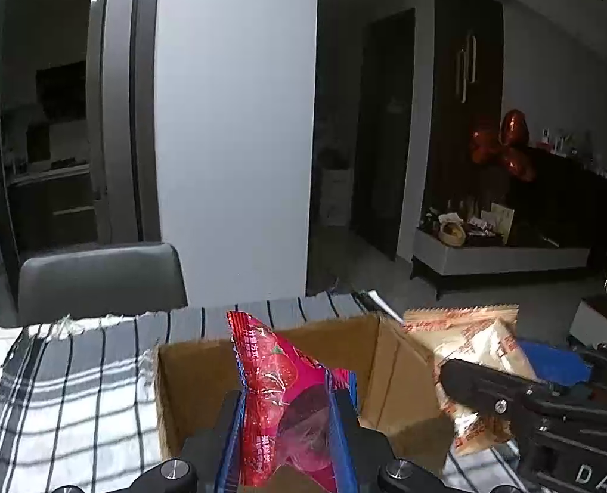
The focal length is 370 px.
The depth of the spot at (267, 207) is 1.4 meters.
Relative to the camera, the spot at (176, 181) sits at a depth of 1.3 meters.
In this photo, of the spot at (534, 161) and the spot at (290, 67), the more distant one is the spot at (534, 161).
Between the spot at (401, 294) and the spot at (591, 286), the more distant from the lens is the spot at (591, 286).
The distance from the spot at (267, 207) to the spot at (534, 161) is 2.3 meters.
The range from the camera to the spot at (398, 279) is 2.6 meters.
